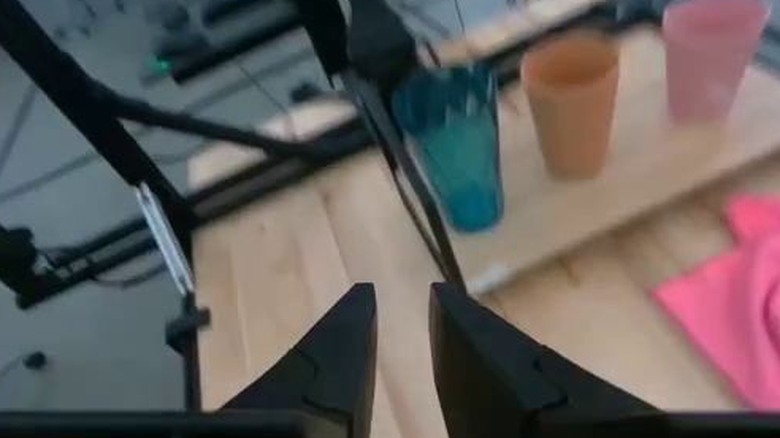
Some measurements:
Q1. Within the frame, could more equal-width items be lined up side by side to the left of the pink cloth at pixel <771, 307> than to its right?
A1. yes

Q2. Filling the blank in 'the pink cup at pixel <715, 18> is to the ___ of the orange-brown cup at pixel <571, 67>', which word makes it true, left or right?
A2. right

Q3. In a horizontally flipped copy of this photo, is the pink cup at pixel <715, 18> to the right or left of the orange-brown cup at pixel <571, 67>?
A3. left

